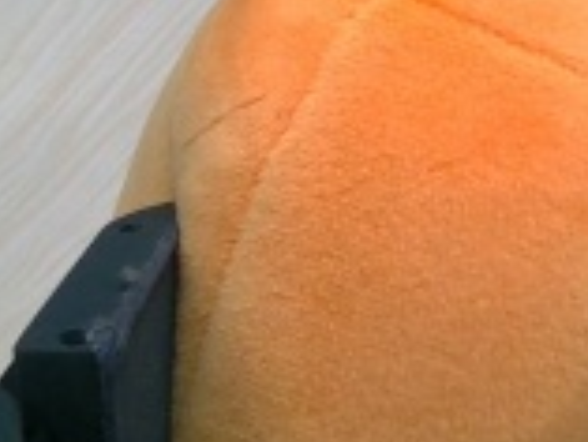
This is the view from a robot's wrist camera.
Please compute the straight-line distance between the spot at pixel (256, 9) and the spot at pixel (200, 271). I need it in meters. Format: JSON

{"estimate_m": 0.030}

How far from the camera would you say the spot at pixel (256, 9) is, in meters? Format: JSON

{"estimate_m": 0.091}

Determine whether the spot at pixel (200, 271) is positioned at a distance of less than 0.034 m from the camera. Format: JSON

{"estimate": false}

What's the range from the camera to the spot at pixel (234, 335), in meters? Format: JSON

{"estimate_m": 0.082}

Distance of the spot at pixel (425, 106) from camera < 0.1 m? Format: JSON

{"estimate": true}

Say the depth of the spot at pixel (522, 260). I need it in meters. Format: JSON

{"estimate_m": 0.080}

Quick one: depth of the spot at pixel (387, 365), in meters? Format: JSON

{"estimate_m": 0.079}

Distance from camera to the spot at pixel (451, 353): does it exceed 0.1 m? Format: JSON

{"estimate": false}

